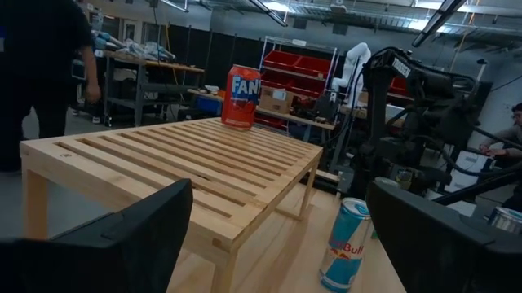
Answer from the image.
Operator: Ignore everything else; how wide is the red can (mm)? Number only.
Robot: 64
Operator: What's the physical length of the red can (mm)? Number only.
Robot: 118
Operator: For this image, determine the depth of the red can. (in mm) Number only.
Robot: 498
